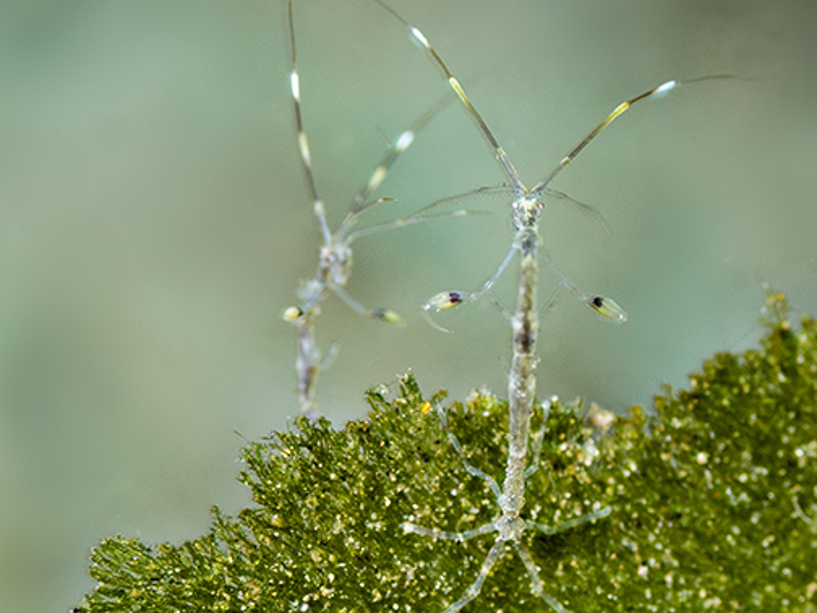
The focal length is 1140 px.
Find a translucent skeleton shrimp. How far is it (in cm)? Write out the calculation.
Pixel: (521, 354)
Opposite edges: (428, 42), (530, 587)
Apparent span = √((530 - 428)² + (587 - 42)²) = 554 px
Actual span ≈ 1.6 cm
Distance = focal length · actual span / apparent span = 1140 · 1.6 / 554 = 3.3 cm
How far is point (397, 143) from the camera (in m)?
0.037
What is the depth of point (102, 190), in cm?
4.0
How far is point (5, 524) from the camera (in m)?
0.040
